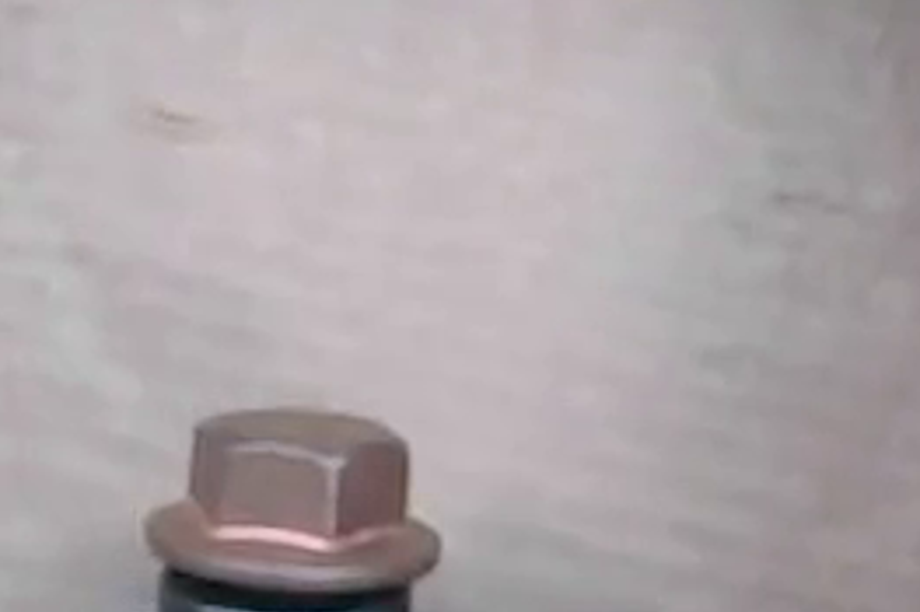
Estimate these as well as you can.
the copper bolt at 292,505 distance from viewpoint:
0.11 metres
